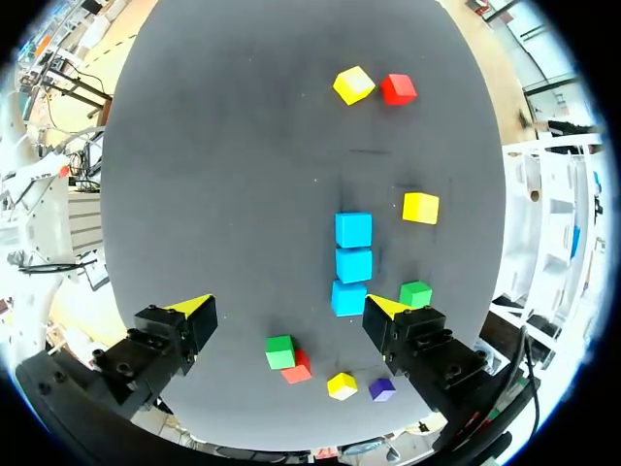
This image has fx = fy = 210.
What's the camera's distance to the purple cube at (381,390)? 224 mm
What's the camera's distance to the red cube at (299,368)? 202 mm
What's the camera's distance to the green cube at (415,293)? 200 mm
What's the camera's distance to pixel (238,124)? 196 mm
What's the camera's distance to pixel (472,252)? 231 mm
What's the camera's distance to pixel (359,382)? 249 mm
